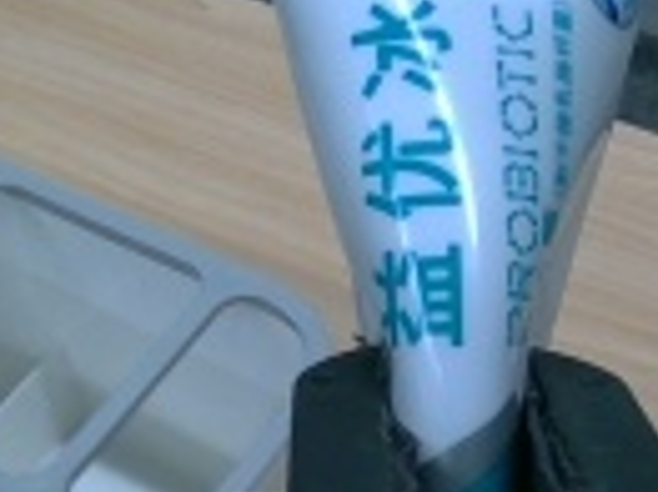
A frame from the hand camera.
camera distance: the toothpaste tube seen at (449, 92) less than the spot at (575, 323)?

yes

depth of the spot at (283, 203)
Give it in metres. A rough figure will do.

0.44m

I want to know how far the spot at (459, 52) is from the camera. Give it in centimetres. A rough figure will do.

9cm

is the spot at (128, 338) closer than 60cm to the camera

yes

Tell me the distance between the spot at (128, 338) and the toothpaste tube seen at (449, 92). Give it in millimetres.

224mm

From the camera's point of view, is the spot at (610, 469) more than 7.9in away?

no

